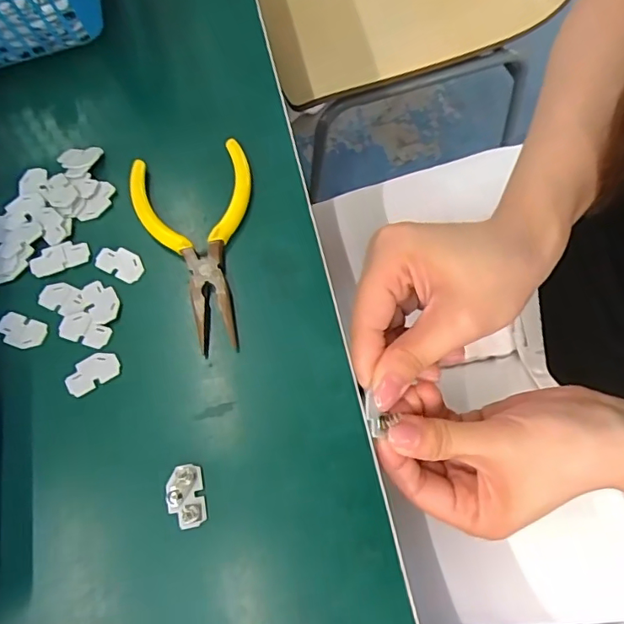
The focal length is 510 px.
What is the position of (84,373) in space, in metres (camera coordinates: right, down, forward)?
(-0.113, 0.031, 0.255)

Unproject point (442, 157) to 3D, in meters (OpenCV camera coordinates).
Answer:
(0.304, -0.361, 1.198)

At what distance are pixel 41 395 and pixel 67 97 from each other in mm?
219

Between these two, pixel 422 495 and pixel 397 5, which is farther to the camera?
pixel 397 5

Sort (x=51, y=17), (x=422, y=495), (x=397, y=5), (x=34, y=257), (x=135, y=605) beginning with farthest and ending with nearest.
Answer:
(x=397, y=5)
(x=51, y=17)
(x=34, y=257)
(x=422, y=495)
(x=135, y=605)

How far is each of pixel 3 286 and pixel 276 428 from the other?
0.550 ft

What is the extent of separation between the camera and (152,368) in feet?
0.839

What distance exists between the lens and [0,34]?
1.023 ft

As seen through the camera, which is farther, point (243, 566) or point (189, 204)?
point (189, 204)

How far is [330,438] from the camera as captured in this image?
0.240 metres

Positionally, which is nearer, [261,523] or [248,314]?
[261,523]

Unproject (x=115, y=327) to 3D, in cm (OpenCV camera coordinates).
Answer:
(-10.1, 0.8, 26.4)

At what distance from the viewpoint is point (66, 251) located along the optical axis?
0.919 feet

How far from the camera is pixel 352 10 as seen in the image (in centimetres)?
87.7

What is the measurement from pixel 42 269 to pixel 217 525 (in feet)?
0.543

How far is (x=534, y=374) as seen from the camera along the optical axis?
382 millimetres

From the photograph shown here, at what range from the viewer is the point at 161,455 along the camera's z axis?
0.238m

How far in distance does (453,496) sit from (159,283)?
0.185 metres

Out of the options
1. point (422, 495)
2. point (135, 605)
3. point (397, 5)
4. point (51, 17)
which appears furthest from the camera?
point (397, 5)

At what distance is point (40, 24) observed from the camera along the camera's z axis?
313mm

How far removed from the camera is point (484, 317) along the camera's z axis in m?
0.233

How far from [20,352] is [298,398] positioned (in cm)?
14.5

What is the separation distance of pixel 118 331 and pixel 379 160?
1048mm
